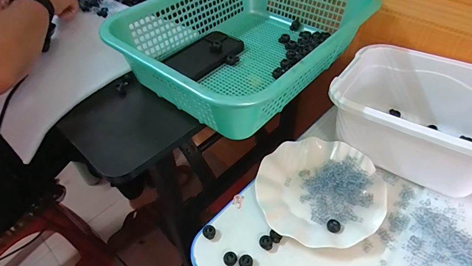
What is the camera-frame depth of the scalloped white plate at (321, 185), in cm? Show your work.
Edges: (255, 192), (387, 192)
True size across the line of sight: about 19.9 cm
Apparent size = 387 - 255 = 132 px
Focal length: about 310 px
Depth = focal length * true size / apparent size = 310 * 19.9 / 132 = 46.7 cm
